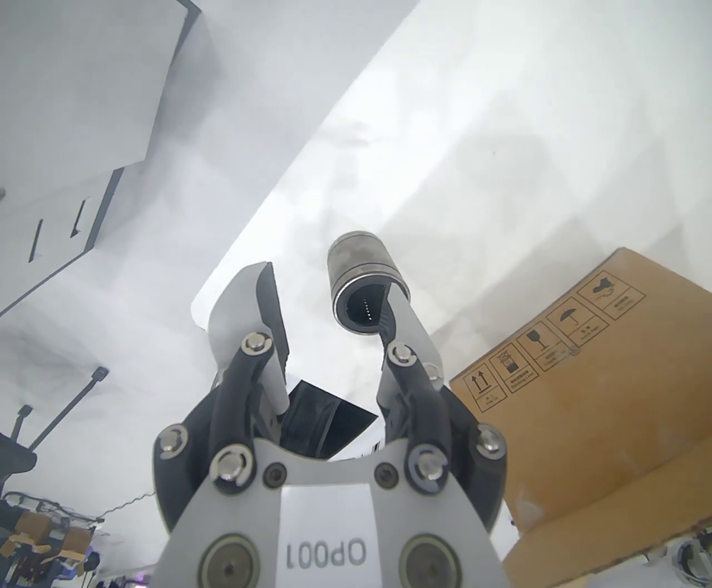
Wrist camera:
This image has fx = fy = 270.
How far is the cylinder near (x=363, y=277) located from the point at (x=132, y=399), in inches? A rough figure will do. That's roughly 63 inches.
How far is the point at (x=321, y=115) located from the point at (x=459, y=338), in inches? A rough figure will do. That's roughly 26 inches.
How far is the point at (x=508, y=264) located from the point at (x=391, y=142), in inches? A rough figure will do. That's roughly 6 inches.
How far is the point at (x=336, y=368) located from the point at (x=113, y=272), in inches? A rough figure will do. That's roughly 38 inches.
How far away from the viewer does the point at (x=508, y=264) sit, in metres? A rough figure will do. Roughly 0.25 metres from the viewpoint.
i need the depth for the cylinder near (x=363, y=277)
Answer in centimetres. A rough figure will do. Its depth is about 16 centimetres.
